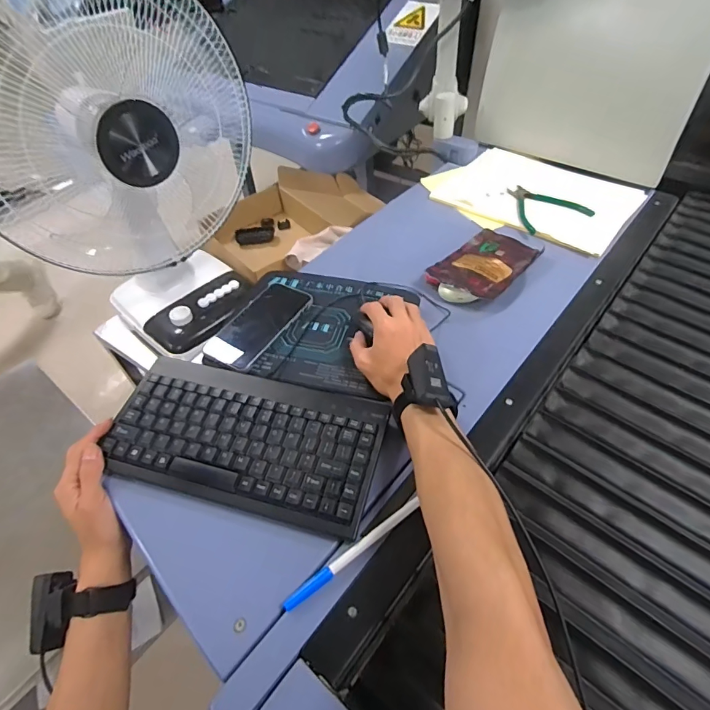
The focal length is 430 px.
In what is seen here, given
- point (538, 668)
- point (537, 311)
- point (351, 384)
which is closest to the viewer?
point (538, 668)

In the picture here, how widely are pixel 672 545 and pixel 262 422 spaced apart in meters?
0.42

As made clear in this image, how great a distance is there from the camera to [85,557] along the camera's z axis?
0.43 metres

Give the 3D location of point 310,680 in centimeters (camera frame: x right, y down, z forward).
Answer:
(-3.5, 25.7, 34.1)

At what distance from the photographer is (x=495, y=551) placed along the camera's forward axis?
0.28 meters

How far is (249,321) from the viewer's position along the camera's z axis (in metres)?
0.59

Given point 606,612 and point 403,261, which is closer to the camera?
point 606,612

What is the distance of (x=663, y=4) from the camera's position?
2.216 ft

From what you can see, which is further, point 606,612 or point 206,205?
point 206,205

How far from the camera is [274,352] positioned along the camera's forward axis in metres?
0.56

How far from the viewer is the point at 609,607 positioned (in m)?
0.38

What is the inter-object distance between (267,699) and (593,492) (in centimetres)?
35.3

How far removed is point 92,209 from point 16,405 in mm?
425

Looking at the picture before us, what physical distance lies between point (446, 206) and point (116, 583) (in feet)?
2.37

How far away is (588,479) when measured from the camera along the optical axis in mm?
452

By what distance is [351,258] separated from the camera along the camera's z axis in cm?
68.5

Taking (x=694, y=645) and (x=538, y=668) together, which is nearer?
(x=538, y=668)

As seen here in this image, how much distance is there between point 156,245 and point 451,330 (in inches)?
25.05

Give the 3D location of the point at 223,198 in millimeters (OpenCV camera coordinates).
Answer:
(-276, -329, 905)

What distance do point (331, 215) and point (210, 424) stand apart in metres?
1.00

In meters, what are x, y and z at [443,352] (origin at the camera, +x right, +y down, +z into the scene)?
(0.115, -0.004, 0.562)

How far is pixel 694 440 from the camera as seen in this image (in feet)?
1.57

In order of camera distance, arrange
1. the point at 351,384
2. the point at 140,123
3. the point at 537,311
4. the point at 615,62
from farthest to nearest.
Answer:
the point at 615,62, the point at 140,123, the point at 537,311, the point at 351,384
